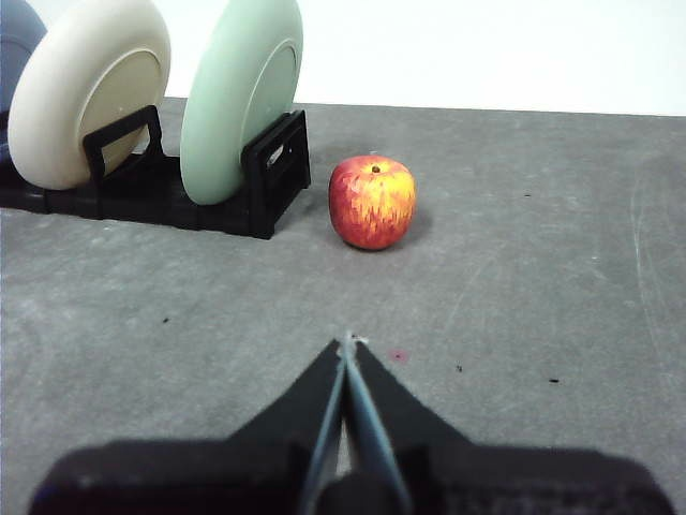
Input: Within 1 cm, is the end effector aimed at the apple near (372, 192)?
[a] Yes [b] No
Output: b
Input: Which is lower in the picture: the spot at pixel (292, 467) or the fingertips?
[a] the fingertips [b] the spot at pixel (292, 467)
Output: b
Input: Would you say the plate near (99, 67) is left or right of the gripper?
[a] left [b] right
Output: a
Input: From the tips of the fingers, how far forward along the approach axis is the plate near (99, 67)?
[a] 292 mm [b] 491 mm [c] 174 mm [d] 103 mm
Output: a
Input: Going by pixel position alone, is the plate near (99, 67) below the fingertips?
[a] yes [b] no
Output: b
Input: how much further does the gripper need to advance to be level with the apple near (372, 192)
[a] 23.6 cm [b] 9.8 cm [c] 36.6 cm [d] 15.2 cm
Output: a
